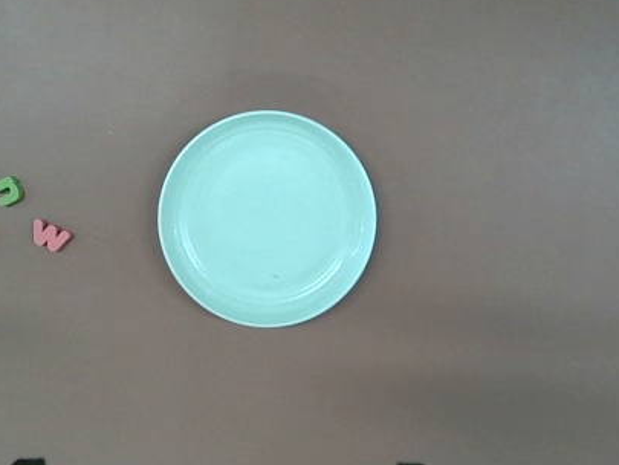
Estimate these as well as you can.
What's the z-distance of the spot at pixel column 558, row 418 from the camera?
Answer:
Roughly 603 mm from the viewpoint.
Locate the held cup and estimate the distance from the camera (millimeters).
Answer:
I don't see the held cup anywhere in the frame.
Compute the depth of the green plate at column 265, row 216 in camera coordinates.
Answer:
Depth: 559 mm.
